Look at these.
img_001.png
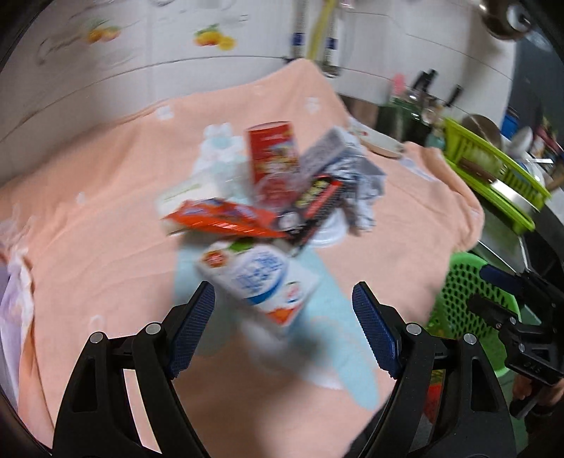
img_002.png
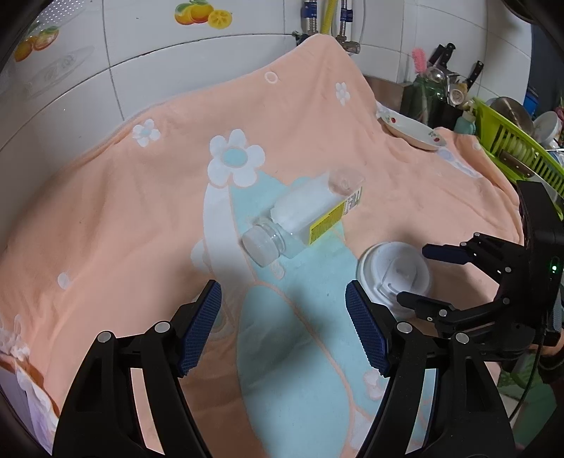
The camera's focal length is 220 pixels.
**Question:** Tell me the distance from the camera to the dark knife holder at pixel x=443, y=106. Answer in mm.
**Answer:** 464

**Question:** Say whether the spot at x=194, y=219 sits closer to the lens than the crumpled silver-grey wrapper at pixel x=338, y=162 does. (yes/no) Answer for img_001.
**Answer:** yes

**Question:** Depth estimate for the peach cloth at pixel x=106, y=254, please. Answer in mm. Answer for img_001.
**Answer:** 222

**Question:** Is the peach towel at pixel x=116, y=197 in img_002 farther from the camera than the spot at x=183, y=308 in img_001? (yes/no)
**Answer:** yes

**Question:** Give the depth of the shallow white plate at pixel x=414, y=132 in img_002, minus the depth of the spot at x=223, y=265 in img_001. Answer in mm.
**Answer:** 277

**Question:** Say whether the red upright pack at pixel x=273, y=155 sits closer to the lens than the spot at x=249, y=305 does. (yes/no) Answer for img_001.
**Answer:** no

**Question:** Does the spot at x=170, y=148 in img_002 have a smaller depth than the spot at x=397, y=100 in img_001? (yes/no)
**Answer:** yes

